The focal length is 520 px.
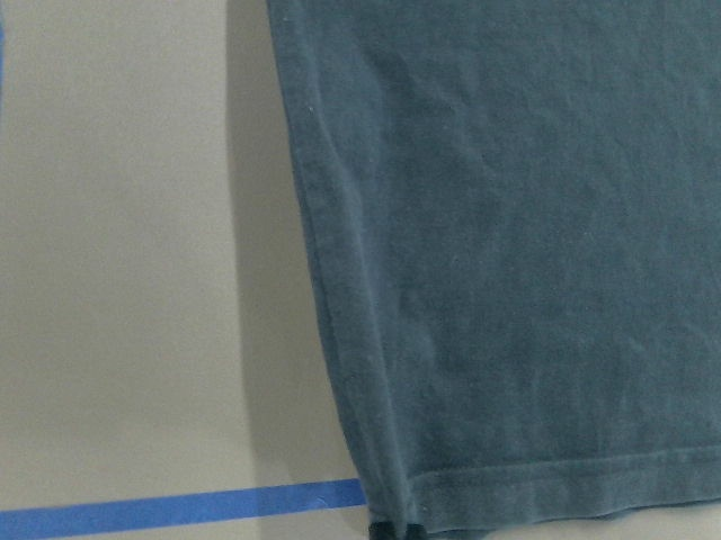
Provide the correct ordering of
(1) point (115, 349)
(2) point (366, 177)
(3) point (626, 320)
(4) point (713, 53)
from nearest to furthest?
(1) point (115, 349) < (2) point (366, 177) < (3) point (626, 320) < (4) point (713, 53)

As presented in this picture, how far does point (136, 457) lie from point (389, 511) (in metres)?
0.085

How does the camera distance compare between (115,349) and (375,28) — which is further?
(375,28)

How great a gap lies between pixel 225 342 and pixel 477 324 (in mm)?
96

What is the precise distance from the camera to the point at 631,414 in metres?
0.224

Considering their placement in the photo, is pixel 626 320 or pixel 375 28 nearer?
pixel 375 28

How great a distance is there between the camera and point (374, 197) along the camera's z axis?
0.657 ft

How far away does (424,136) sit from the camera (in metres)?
0.207

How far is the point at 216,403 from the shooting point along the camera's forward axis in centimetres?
18.2

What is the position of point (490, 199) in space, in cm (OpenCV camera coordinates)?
(5.3, -3.0, 21.3)

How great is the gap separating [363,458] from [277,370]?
0.044m

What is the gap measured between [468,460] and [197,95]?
16.9 cm

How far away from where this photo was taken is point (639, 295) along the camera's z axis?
23.0cm

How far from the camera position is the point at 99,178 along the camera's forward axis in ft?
0.576

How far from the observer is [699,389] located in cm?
23.5

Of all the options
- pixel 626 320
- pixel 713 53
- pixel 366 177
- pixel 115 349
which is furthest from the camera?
pixel 713 53

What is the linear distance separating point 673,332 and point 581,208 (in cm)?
7.1

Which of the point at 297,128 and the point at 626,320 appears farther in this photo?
the point at 626,320

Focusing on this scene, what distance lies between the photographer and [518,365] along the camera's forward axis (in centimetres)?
21.1

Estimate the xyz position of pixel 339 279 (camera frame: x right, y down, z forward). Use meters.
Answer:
(-0.007, 0.002, 0.180)

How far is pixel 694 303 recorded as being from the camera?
238 mm

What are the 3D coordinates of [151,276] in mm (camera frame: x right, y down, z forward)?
(-71, 1, 178)

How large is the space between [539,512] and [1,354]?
0.658 ft
